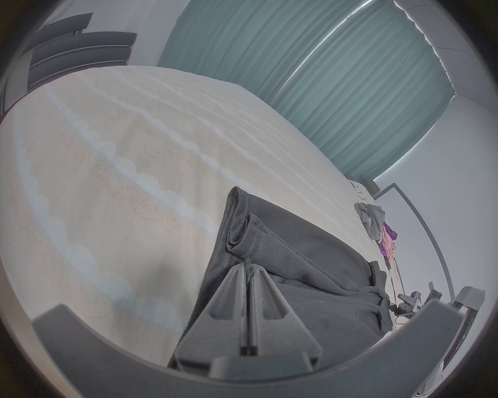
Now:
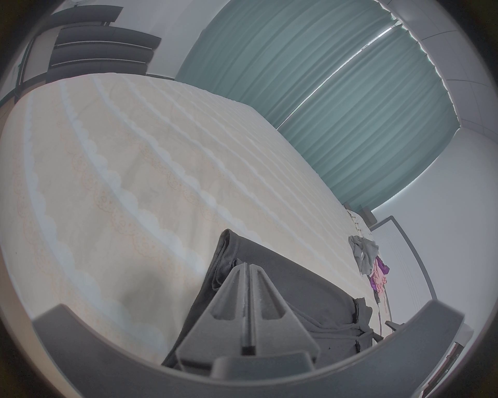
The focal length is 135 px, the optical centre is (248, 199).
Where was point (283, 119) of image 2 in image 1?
[274, 93]
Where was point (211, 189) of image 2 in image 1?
[212, 152]
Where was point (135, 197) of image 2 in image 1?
[132, 162]
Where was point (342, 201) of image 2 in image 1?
[343, 172]
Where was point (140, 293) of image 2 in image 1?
[143, 261]
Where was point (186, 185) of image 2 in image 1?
[185, 149]
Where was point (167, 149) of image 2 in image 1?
[161, 120]
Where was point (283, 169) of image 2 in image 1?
[282, 138]
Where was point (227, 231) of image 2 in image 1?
[235, 189]
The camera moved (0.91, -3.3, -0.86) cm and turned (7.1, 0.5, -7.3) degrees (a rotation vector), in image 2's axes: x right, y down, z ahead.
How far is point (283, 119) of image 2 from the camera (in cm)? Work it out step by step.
In image 1: (274, 93)
Lens distortion: too large to triangulate
Estimated depth ~ 132.2 cm
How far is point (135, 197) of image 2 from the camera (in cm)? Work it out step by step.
In image 1: (132, 162)
Lens distortion: too large to triangulate
Estimated depth ~ 11.0 cm
